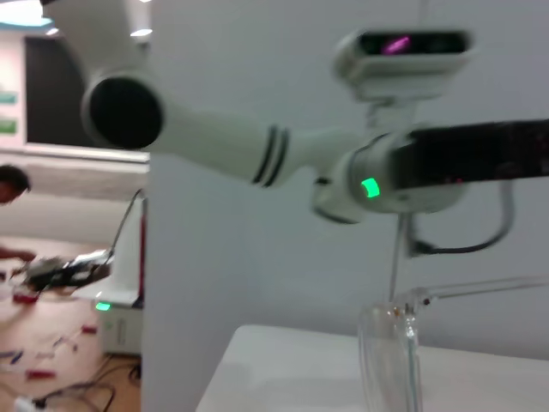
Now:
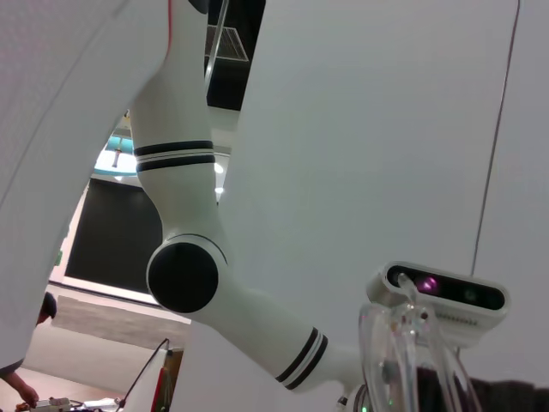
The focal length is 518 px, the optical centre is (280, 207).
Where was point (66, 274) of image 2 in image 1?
[27, 141]
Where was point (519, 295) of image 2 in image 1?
[461, 91]
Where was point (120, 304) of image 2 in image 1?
[90, 164]
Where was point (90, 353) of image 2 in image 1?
[72, 214]
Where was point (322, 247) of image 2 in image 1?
[265, 71]
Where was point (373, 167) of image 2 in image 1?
out of view
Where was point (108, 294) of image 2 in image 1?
[76, 157]
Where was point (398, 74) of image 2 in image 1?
out of view
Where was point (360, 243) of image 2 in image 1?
[303, 61]
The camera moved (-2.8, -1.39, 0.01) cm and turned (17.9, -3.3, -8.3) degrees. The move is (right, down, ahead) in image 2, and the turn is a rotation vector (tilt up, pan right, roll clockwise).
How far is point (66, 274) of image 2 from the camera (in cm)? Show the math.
Match in image 1: (27, 141)
Lens distortion: small
Corrected for the turn = (27, 141) rotated by (-17.9, 3.3, 8.3) degrees = (63, 270)
Disparity in y = 270 − 274 = -4 px, too small to triangulate
Depth by eye ≈ 572.8 cm
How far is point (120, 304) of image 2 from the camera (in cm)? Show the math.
Match in image 1: (90, 164)
Lens distortion: small
Corrected for the turn = (90, 164) rotated by (-17.9, 3.3, 8.3) degrees = (117, 302)
Disparity in x = 117 − 120 = -3 px, too small to triangulate
Depth by eye ≈ 580.7 cm
